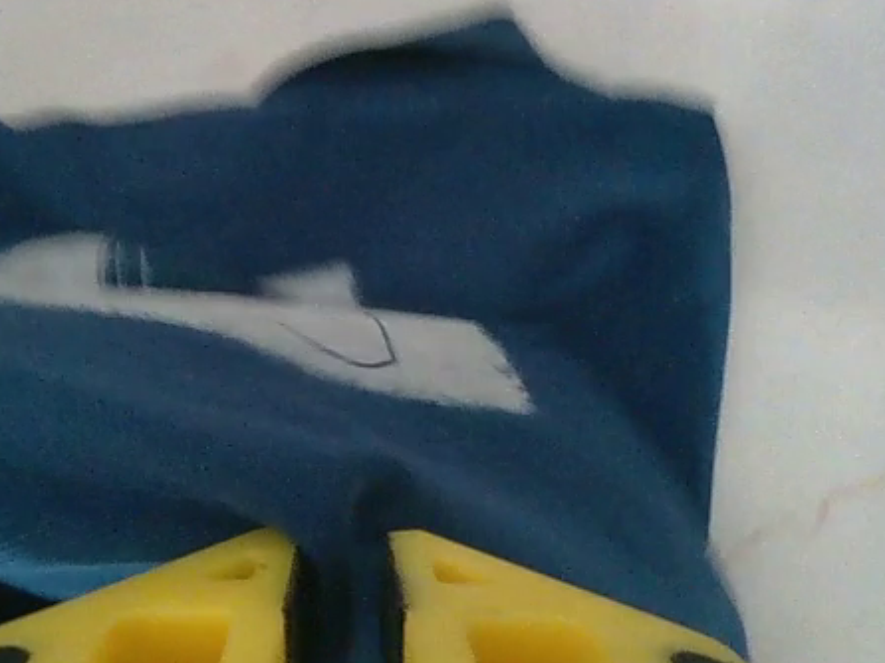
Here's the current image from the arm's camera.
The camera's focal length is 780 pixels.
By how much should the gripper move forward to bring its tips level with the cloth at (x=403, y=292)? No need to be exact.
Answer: 16 centimeters
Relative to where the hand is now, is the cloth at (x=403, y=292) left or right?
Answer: right
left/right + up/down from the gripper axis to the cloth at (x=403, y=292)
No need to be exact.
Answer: right 2 centimeters, down 4 centimeters
